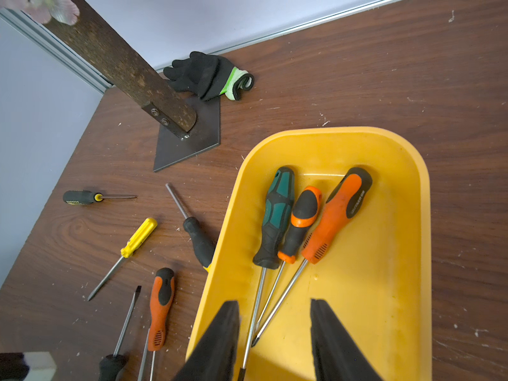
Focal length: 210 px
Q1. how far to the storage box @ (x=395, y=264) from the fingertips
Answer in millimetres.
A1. 151

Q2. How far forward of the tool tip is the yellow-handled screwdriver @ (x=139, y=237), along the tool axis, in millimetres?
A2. 204

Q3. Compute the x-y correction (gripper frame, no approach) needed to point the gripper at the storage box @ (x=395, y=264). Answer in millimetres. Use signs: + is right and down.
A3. (115, 52)

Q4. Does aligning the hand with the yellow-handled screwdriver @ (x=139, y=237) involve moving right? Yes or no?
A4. no

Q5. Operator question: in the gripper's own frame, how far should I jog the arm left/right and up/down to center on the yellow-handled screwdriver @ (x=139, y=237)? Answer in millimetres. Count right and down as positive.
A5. (-200, 121)

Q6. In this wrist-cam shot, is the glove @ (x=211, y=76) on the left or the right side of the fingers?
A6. left

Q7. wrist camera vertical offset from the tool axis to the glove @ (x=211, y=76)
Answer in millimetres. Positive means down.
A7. -91

